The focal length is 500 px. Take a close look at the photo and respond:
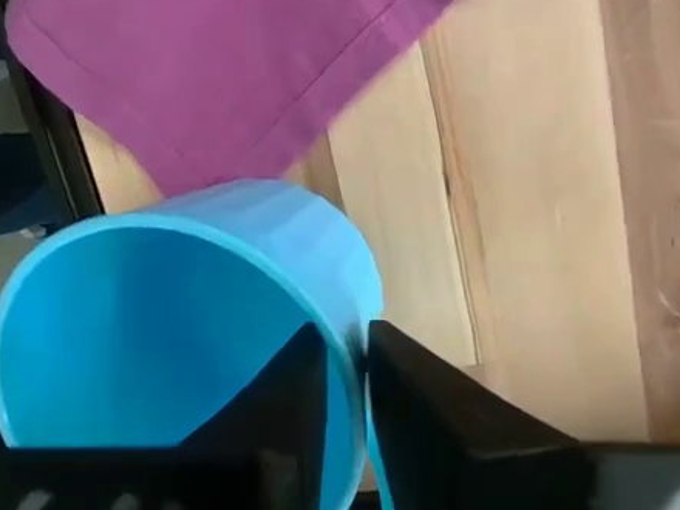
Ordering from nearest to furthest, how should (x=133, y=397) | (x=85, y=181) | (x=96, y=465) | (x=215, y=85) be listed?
1. (x=96, y=465)
2. (x=133, y=397)
3. (x=215, y=85)
4. (x=85, y=181)

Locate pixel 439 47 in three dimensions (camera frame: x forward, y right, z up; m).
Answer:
(0.161, 0.031, 0.066)

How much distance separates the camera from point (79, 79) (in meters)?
0.162

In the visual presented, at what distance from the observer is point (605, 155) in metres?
0.161

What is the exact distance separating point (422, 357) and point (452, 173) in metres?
0.098

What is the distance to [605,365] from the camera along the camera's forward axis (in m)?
0.179

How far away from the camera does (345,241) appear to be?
5.72 inches

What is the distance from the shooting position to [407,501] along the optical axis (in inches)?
3.12

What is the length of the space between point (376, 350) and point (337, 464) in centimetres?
2.7

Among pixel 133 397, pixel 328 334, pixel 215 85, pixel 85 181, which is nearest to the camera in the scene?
pixel 328 334

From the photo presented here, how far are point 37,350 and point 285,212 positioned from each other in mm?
70

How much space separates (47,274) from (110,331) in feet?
0.134

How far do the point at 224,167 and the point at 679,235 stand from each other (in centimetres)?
15.1

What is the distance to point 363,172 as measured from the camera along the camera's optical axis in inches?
6.89

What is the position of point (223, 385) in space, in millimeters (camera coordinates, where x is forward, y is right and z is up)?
(175, -42, -46)

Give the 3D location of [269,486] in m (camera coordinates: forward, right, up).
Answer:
(0.034, -0.005, -0.016)

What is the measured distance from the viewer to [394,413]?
0.275 feet

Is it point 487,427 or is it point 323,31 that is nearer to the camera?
point 487,427

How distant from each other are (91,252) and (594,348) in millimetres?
163

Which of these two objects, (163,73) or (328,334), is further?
(163,73)

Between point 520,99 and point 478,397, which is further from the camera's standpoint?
point 520,99

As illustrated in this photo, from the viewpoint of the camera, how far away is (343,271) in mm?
125

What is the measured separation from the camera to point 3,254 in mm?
1125
